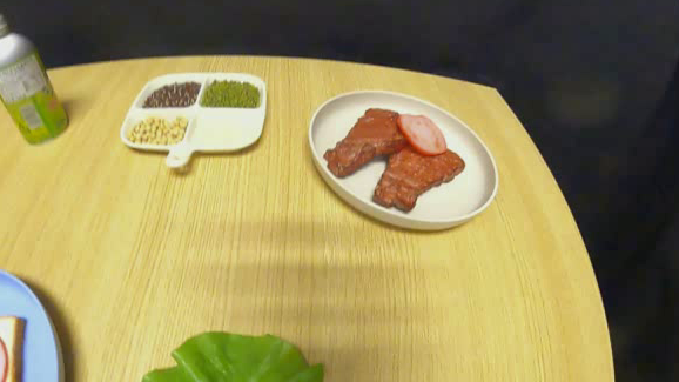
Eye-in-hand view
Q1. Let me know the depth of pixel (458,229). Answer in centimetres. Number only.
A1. 35.5

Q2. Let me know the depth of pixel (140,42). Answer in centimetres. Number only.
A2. 57.0

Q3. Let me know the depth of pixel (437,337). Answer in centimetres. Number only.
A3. 27.7

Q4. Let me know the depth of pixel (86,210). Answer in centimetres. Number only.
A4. 30.8

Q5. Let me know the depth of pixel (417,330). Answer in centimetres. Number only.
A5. 27.8

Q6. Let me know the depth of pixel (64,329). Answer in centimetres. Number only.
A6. 22.5

